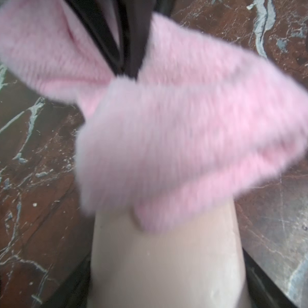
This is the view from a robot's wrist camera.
> Which one's nearer, pixel column 274, row 26 or pixel column 267, row 282? Tell me briefly.
Pixel column 267, row 282, by the look of it.
> How much greater is the camera distance to pixel column 56, row 158 than to pixel column 93, row 105? I need it in metres. A rough figure will do. Answer in a sentence.
That's about 0.06 m.
> What distance is pixel column 238, row 247 from the camera at? I need it in metres. A rough figure will do. Tell me briefly.
Roughly 0.07 m.
> Is the camera more than 0.1 m away from pixel column 109, row 239? Answer yes or no.
No
> Estimate depth: pixel column 34, row 205. I need it in metres. A rough figure will do. Tell me briefly.
About 0.14 m from the camera.
> what's the real distance pixel column 93, row 105 to pixel column 267, row 282
I need it in metres. A rough figure will do. Tell me briefly.
0.10 m or so.
